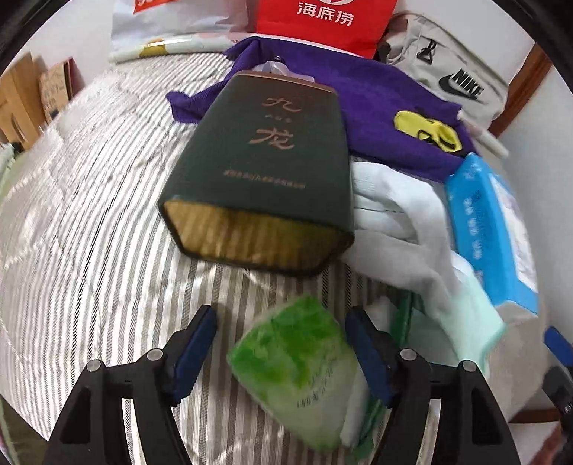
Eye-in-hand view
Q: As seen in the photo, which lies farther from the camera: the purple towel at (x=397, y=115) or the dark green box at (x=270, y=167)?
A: The purple towel
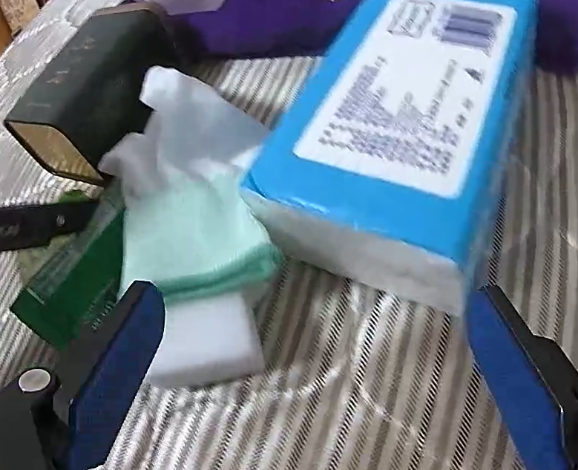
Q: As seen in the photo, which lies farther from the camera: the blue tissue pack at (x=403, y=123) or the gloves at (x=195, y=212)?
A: The gloves
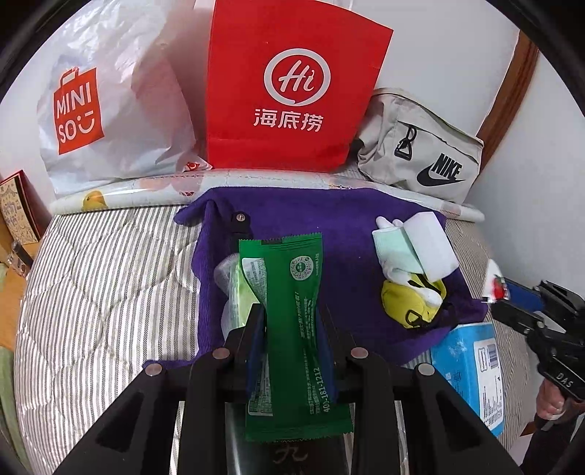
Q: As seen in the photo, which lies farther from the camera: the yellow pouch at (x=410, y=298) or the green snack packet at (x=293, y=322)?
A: The yellow pouch
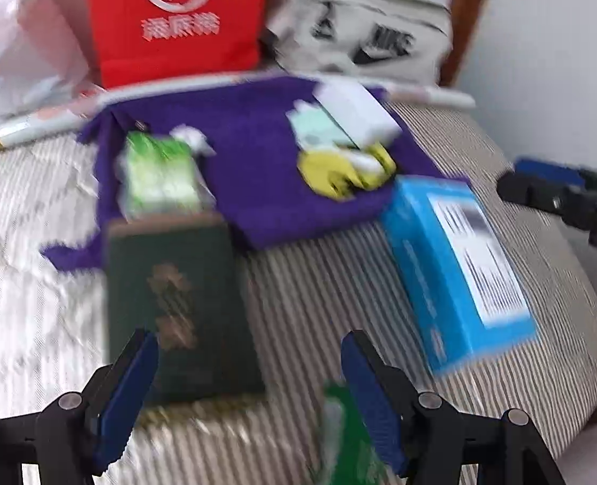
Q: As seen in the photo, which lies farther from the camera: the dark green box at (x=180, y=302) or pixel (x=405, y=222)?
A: Pixel (x=405, y=222)
